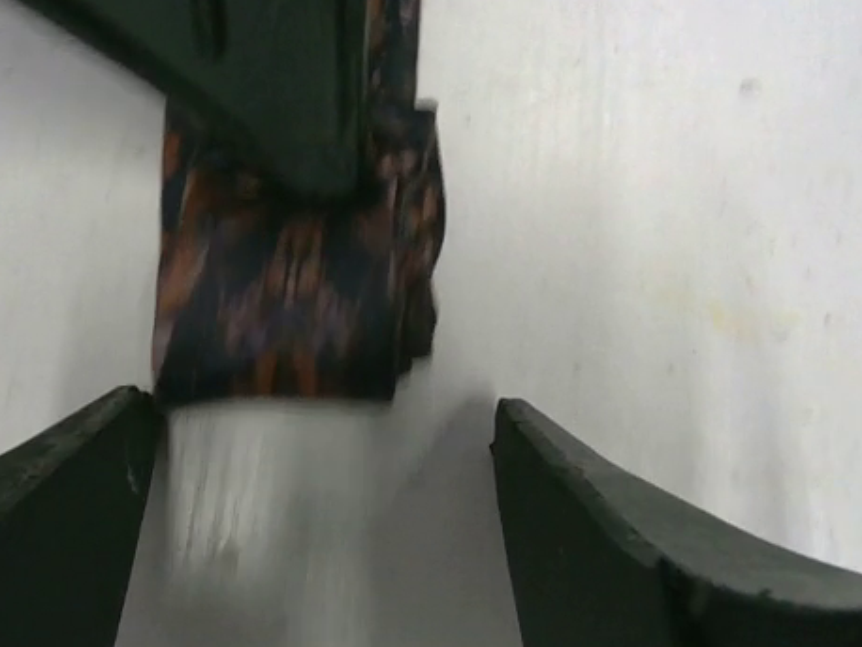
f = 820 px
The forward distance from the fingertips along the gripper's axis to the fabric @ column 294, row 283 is 11 millimeters.
